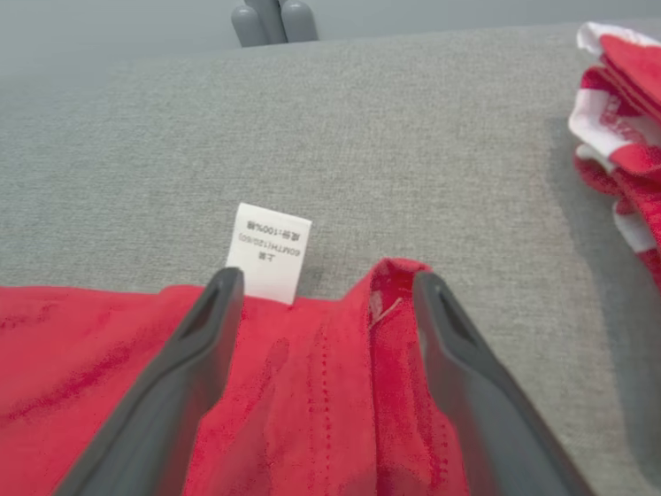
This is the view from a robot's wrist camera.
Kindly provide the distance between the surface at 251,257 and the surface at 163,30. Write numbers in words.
Twenty-four inches.
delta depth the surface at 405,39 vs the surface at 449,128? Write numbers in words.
Three inches.
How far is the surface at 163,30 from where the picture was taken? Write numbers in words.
Twenty-five inches.
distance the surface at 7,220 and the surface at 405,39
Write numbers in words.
Ten inches.
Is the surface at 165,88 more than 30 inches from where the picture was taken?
No.
